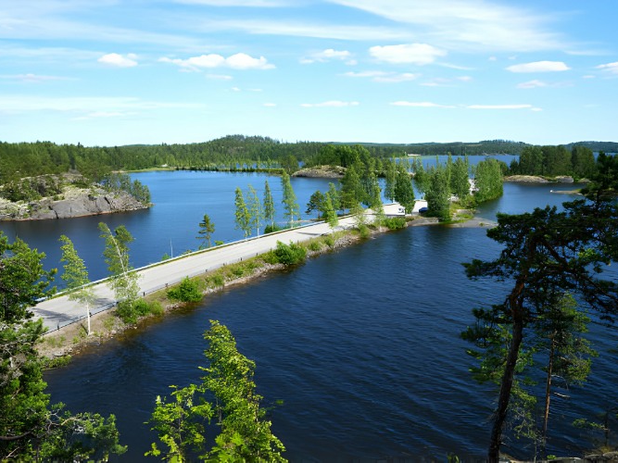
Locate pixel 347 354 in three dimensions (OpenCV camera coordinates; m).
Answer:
(3.28, 10.39, 36.97)

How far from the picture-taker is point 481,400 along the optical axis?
3003 centimetres

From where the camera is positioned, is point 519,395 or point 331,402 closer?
point 519,395

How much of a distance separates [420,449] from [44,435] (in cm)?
1984

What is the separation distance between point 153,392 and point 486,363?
2320 cm

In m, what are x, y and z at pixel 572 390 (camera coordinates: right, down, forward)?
(18.72, 11.32, 31.29)

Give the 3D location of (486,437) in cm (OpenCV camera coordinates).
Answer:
(1066, 1237, 2630)

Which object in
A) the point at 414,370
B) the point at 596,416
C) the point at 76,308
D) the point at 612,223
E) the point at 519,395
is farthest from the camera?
the point at 76,308

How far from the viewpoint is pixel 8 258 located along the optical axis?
44.3ft

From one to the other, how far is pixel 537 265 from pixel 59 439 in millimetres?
18707

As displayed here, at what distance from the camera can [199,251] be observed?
65.4m

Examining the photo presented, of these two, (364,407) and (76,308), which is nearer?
(364,407)

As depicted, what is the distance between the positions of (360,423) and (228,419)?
14.3 meters

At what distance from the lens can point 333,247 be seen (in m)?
76.2

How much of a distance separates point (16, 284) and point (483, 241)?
75472mm

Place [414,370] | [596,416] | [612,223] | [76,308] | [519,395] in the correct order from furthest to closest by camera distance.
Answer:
[76,308], [414,370], [596,416], [519,395], [612,223]

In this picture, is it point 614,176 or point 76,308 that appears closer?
point 614,176

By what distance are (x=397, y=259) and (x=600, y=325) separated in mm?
30500

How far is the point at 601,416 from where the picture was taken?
1104 inches

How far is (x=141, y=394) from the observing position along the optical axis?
102 ft

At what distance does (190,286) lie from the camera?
49.2 metres

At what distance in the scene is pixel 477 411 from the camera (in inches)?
1135

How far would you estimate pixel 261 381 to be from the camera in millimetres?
32712
